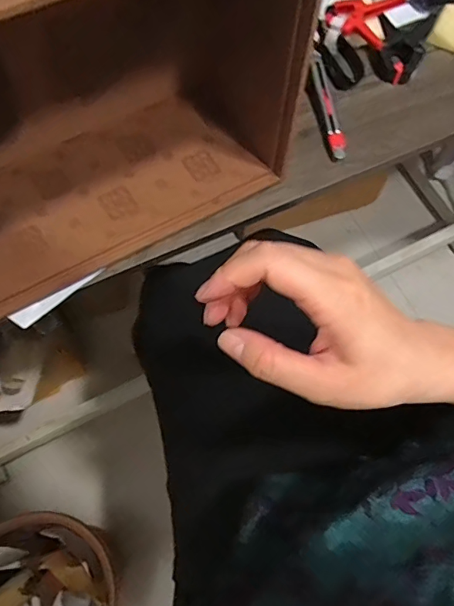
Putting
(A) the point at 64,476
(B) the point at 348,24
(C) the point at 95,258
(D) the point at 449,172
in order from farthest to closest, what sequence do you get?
(D) the point at 449,172 → (A) the point at 64,476 → (B) the point at 348,24 → (C) the point at 95,258

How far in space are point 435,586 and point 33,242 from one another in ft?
1.33

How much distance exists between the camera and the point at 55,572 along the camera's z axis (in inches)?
29.17

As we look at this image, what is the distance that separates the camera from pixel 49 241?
440 millimetres

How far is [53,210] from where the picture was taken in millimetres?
451

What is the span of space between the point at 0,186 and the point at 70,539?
2.021 feet

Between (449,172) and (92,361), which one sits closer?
(92,361)

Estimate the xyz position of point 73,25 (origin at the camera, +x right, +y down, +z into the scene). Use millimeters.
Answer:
(-147, -265, 448)

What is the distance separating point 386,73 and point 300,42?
246mm

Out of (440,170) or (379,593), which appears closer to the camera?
(379,593)

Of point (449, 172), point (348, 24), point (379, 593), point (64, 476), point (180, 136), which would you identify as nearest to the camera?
point (379, 593)

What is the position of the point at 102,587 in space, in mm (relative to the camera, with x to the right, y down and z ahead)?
(-201, 462, 751)

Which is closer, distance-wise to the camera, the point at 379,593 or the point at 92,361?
the point at 379,593

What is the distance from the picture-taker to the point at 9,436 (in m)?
1.04

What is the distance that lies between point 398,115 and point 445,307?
2.752ft

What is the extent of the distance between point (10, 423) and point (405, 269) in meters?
1.04

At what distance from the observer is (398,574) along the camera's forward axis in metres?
0.23

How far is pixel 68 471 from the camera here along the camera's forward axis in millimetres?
1063

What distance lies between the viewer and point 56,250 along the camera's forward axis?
43.9 centimetres

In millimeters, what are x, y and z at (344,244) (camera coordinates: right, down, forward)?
(327, -164, 1278)

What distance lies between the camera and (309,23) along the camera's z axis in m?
0.32

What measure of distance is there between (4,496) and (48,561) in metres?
0.36

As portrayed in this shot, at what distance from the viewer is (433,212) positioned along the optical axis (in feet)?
4.31
